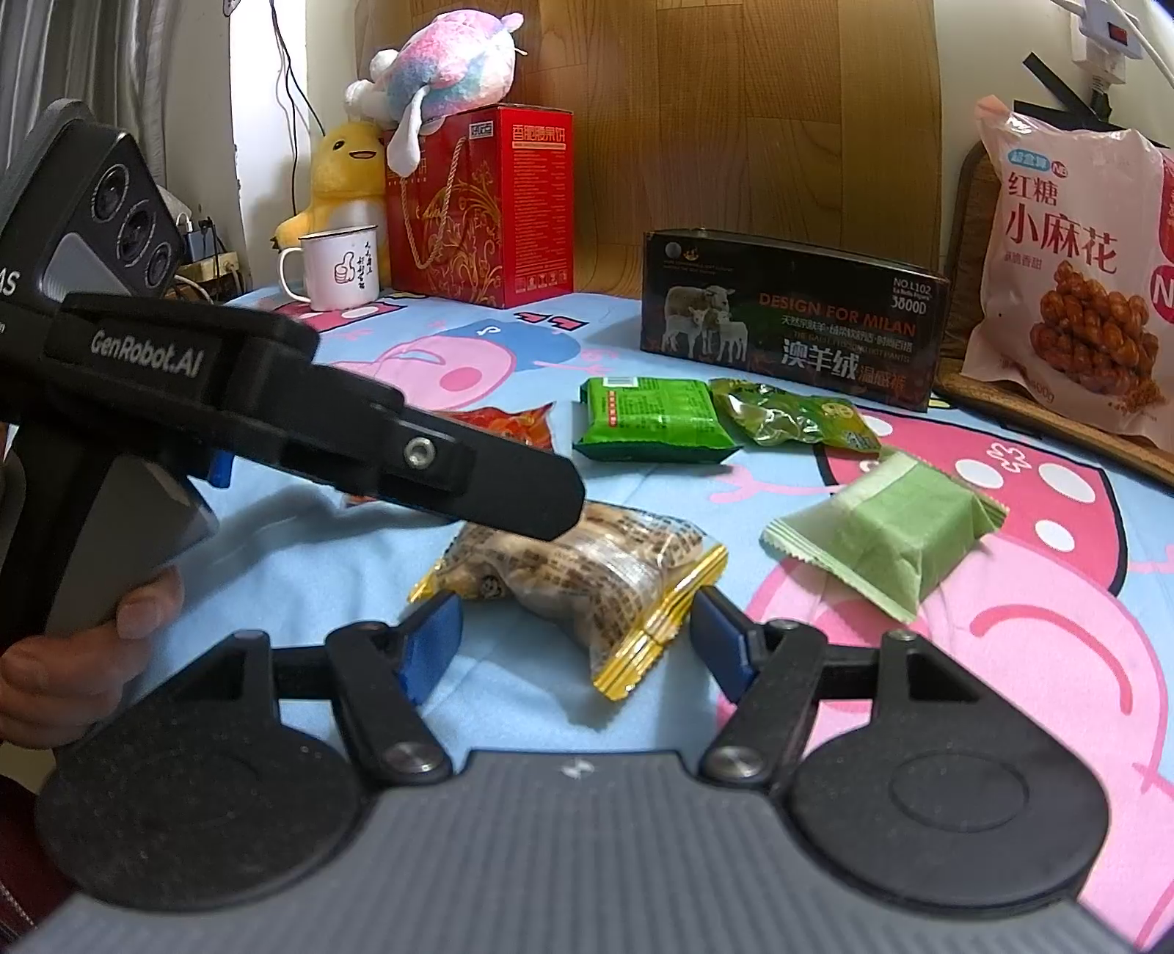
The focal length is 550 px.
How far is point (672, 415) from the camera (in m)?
0.230
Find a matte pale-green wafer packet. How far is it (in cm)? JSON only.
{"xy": [902, 525], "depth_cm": 15.7}
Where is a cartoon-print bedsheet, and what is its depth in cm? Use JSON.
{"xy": [1021, 610], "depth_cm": 13.9}
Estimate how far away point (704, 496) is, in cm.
21.1
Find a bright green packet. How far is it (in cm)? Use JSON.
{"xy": [637, 419], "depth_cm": 22.9}
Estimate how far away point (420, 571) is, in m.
0.179
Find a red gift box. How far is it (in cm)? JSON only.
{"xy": [483, 223], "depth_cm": 46.4}
